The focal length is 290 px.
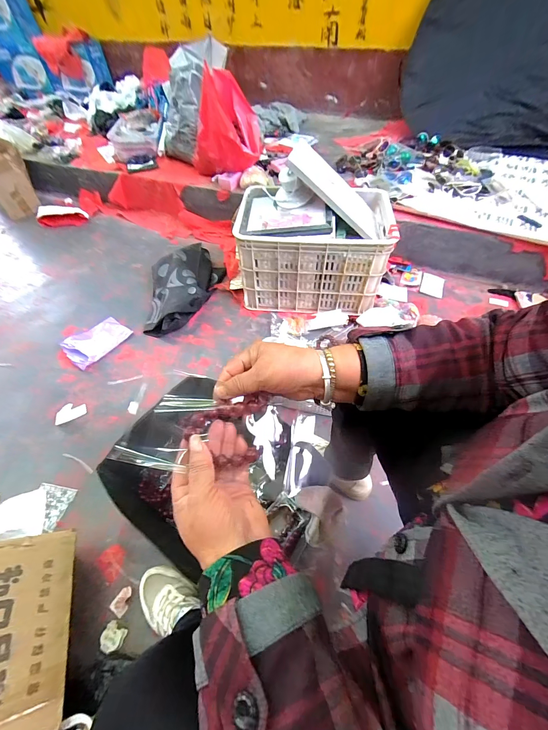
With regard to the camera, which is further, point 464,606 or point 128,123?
point 128,123

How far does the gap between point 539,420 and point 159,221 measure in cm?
181.4

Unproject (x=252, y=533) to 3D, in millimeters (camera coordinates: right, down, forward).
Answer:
(-18, 143, 250)

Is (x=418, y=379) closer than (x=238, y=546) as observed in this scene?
No

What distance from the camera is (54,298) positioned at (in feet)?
4.067

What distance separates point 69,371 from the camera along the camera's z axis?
3.250 feet

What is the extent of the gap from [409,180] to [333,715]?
5.522 feet

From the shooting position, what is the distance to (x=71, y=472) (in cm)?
77.6

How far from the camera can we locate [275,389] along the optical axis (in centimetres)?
31.1

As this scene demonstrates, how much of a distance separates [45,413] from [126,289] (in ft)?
1.981

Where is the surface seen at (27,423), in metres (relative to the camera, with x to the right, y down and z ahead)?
(-0.727, 0.172, 0.870)

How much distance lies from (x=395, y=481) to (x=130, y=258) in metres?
1.454

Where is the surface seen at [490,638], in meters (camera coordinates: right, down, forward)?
(0.113, 0.143, 0.154)

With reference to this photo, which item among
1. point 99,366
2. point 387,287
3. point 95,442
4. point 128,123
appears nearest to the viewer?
point 95,442

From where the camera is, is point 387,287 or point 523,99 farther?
point 523,99

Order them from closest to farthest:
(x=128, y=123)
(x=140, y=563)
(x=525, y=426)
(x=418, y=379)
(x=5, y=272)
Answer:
(x=525, y=426) < (x=418, y=379) < (x=140, y=563) < (x=5, y=272) < (x=128, y=123)

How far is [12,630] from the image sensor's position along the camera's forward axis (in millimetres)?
463

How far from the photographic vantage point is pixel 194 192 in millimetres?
1468

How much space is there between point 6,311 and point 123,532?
42.81 inches

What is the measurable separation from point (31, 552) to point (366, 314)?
1.051 m

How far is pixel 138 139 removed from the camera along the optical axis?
5.165 ft

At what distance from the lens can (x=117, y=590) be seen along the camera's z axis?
62.2 cm

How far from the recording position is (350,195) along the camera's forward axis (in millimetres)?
981
